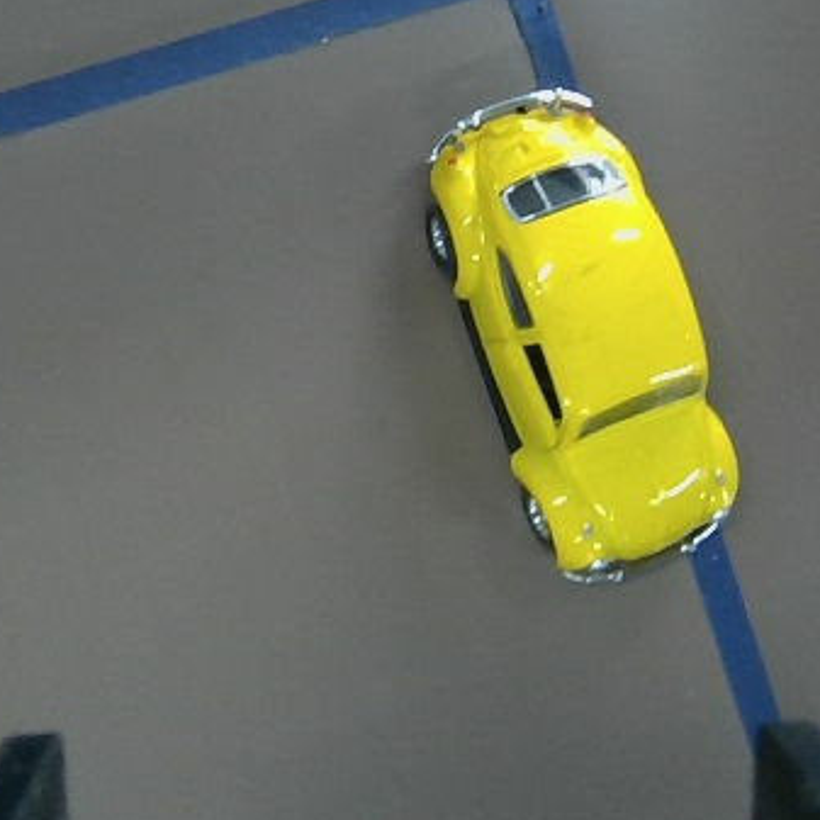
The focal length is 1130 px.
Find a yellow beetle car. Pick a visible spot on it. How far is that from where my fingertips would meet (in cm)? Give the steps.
Where the fingertips would meet: at (402, 753), depth: about 16.0 cm
Yellow beetle car: at (548, 237), depth: about 23.7 cm
Forward = object depth - fingertip depth = 23.7 - 16.0 = 7.7 cm
Right of the fingertips: about 3.6 cm
Down from the fingertips: about -8.0 cm
Straight-line distance = sqrt(forward^2 + right^2 + down^2) = sqrt(7.7^2 + 3.6^2 + (-8.0)^2) = 11.7 cm
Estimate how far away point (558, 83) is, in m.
0.28
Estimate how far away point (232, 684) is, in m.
0.26
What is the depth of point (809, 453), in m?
0.28
